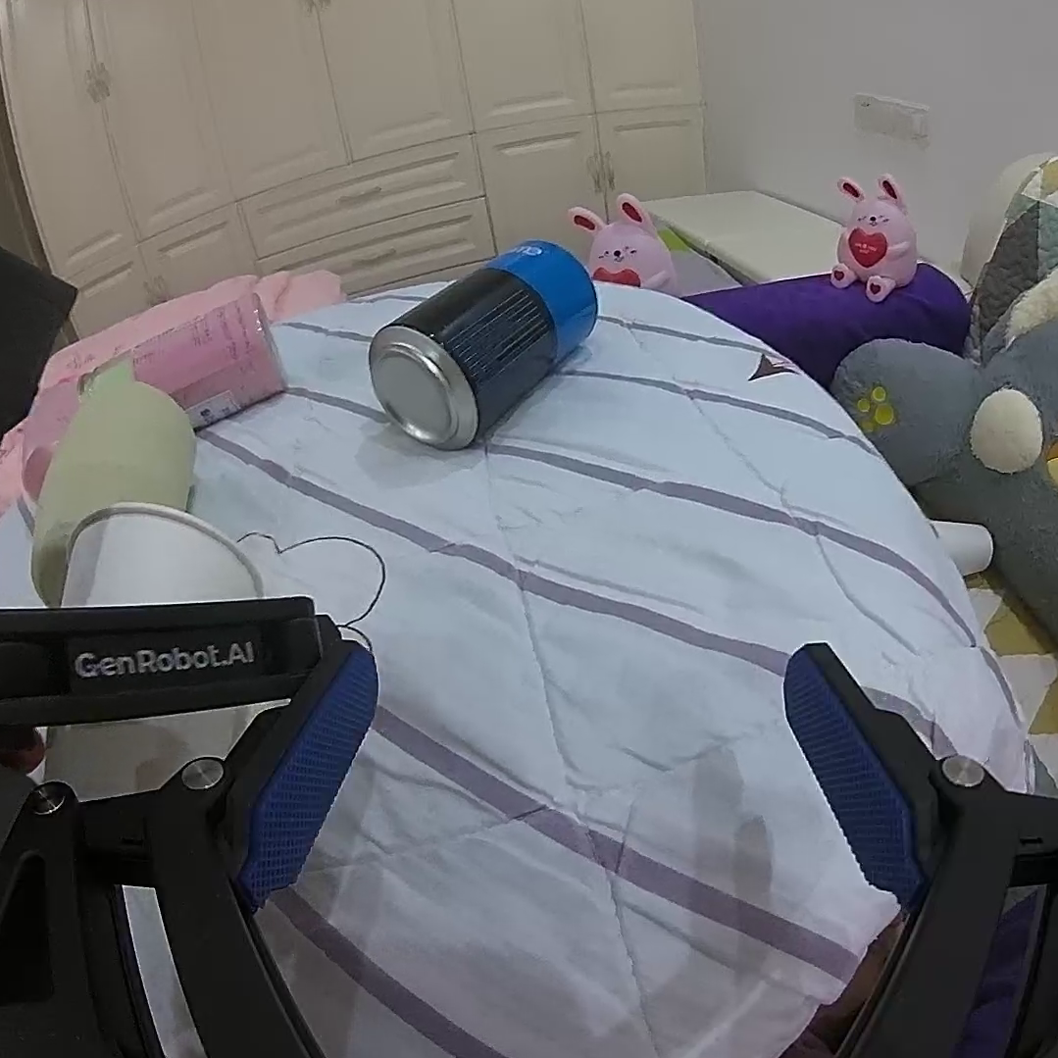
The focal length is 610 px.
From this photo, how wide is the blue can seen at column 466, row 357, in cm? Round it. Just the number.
6
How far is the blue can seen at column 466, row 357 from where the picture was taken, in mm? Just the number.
242
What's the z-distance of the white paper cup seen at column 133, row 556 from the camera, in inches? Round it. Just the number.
5
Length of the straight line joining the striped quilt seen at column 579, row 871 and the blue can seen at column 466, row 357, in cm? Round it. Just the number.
19
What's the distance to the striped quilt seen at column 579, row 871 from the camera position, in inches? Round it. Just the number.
5
